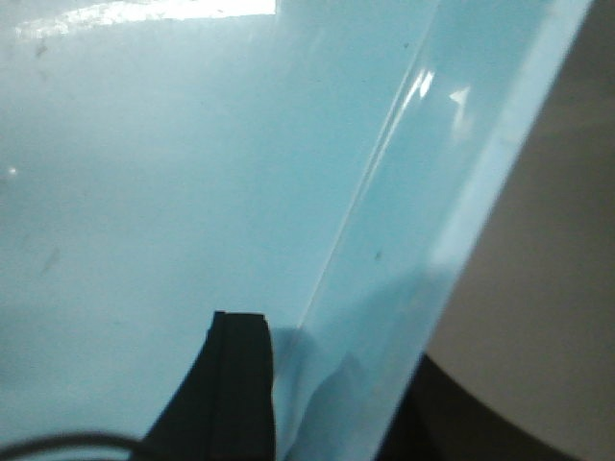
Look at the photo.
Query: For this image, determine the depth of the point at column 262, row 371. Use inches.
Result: Around 3.7 inches.
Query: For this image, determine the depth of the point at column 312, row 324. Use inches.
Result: Around 6.0 inches.
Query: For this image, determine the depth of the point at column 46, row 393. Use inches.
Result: Around 6.3 inches.
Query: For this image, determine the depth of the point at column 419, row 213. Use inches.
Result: Around 4.4 inches.
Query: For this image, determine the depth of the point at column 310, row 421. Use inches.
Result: Around 4.8 inches.
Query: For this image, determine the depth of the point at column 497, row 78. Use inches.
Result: Around 3.9 inches.
